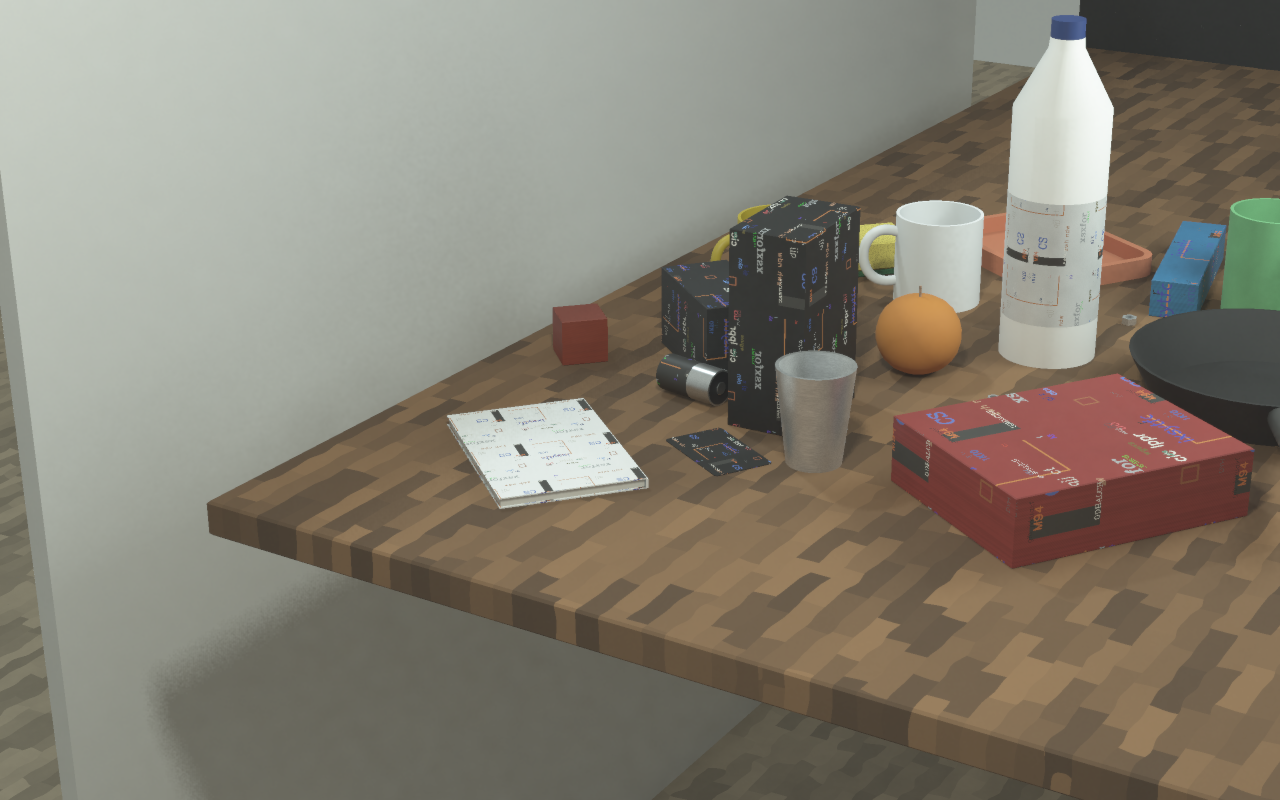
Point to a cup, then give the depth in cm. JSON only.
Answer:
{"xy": [815, 408], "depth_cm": 171.5}

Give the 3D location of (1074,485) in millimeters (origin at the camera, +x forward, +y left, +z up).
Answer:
(1580, -319, -63)

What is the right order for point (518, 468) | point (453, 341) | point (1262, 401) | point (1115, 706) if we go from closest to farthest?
point (1115, 706) < point (518, 468) < point (1262, 401) < point (453, 341)

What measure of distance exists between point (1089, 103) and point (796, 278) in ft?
1.077

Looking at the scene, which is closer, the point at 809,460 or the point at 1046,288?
the point at 809,460

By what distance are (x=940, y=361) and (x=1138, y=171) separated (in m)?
0.745

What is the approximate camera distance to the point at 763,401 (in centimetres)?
181.1

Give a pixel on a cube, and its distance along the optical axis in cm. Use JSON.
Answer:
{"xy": [580, 334], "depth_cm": 196.2}

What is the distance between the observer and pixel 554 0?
2.293 m

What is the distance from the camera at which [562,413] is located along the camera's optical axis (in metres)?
1.841

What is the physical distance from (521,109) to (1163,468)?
3.021 feet

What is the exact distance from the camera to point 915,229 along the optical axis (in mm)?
2071

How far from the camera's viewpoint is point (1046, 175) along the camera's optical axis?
1.890 metres

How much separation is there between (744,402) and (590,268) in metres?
0.672

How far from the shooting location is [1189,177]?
2.520m

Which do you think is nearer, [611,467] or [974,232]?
[611,467]

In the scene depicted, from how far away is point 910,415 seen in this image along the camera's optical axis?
67.17 inches

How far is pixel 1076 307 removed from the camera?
193.5 cm

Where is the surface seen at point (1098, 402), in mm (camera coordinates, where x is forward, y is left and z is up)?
(1728, -368, -2)
